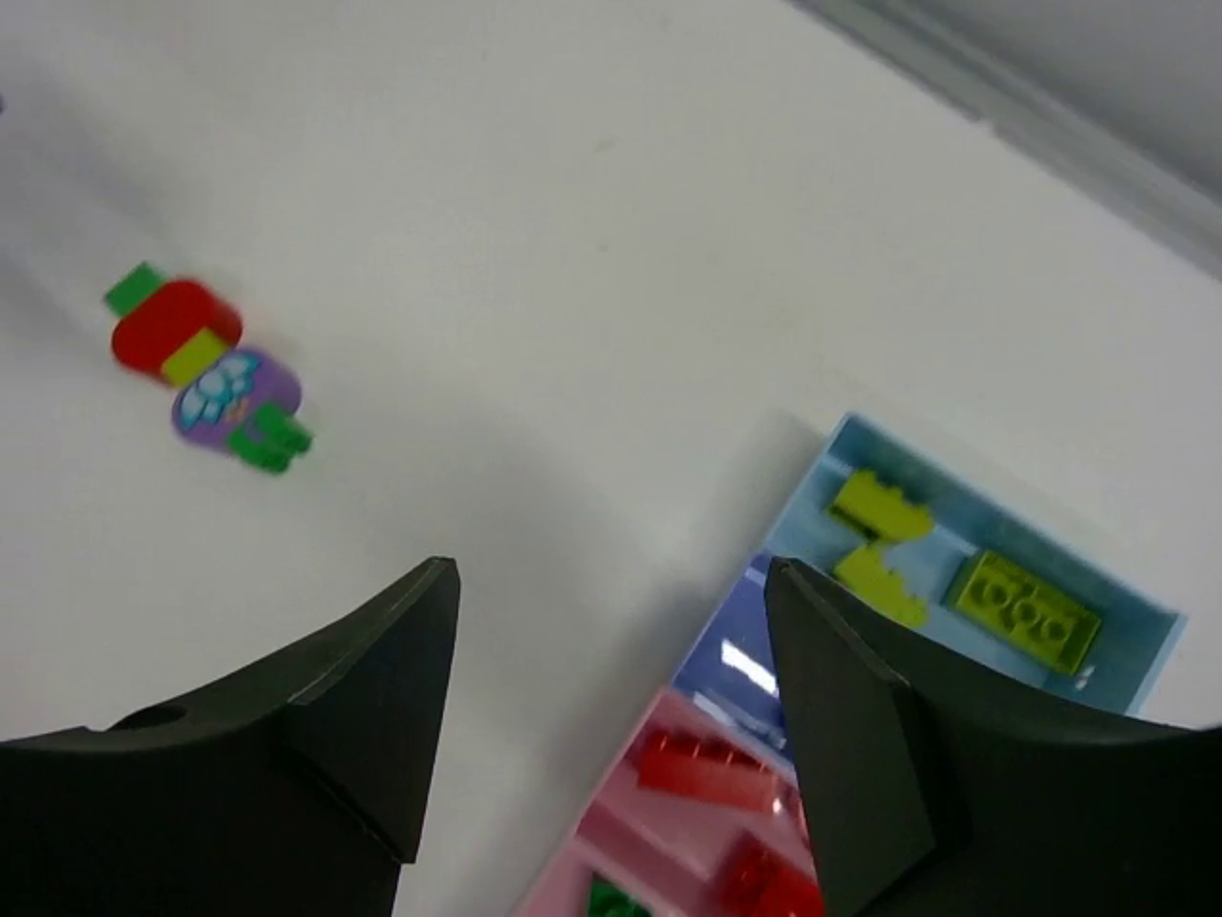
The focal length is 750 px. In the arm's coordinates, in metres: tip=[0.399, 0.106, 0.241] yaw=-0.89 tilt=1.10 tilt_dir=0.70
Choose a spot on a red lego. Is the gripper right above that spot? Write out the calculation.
Red lego: pixel (711, 772)
Spot straight below the gripper: (638, 624)
Gap right in the image ~ 0.033 m
Gap up in the image ~ -0.069 m
Image right, in the arm's axes = (cos(yaw), sin(yaw)) = (cos(-0.89), sin(-0.89)) = (0.629, -0.777)
Image up, in the arm's axes = (-sin(yaw), cos(yaw)) = (0.777, 0.629)
Move = gap right * image right + gap up * image up = 0.033 * (0.629, -0.777) + (-0.069) * (0.777, 0.629) = (-0.033, -0.069) m
Goal = tip + move = (0.399, 0.106) + (-0.033, -0.069) = (0.366, 0.037) m
Distance to move = sqrt((-0.033)**2 + (-0.069)**2) = 0.076 m
Lined up (within 0.02 m)? 0.076 >= 0.02, so no
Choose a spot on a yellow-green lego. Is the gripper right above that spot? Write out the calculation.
Yellow-green lego: pixel (1028, 612)
Spot straight below the gripper: (638, 624)
Gap right in the image ~ 0.194 m
Gap up in the image ~ 0.003 m
Image right, in the arm's axes = (cos(yaw), sin(yaw)) = (cos(-0.89), sin(-0.89)) = (0.629, -0.777)
Image up, in the arm's axes = (-sin(yaw), cos(yaw)) = (0.777, 0.629)
Move = gap right * image right + gap up * image up = 0.194 * (0.629, -0.777) + 0.003 * (0.777, 0.629) = (0.124, -0.149) m
Goal = tip + move = (0.399, 0.106) + (0.124, -0.149) = (0.523, -0.043) m
Distance to move = sqrt(0.124**2 + (-0.149)**2) = 0.194 m
Lined up (within 0.02 m)? 0.194 >= 0.02, so no
